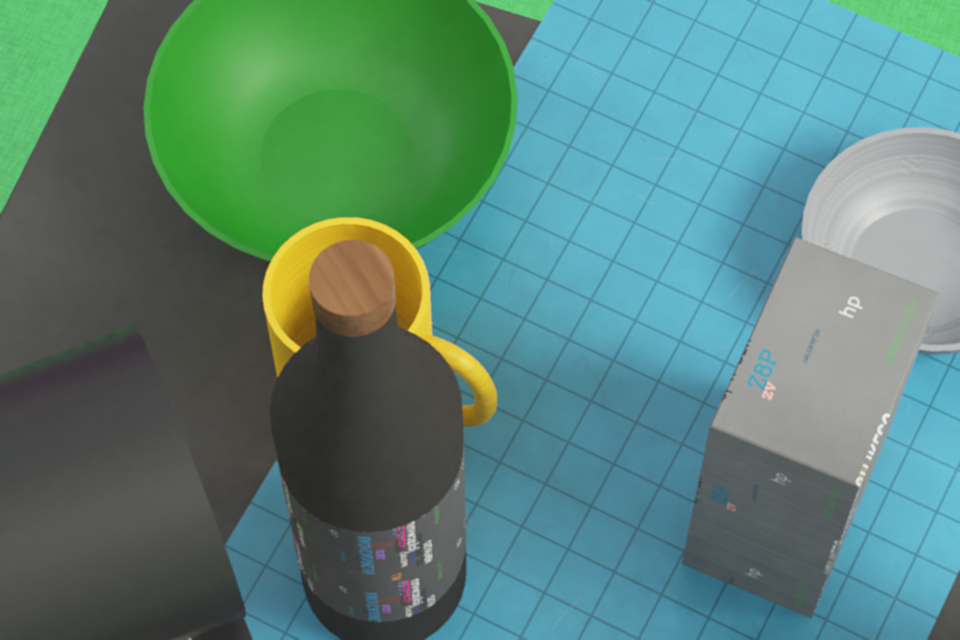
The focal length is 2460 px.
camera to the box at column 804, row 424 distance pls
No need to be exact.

991 mm

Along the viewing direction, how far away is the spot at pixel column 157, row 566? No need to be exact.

801 mm

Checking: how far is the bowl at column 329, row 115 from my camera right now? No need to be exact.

1237 mm

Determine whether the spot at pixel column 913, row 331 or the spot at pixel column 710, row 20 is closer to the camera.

the spot at pixel column 913, row 331

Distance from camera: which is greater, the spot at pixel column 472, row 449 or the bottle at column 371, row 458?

the spot at pixel column 472, row 449

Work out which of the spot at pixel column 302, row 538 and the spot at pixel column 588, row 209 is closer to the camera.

the spot at pixel column 302, row 538

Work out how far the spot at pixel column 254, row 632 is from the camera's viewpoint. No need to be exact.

1123 mm

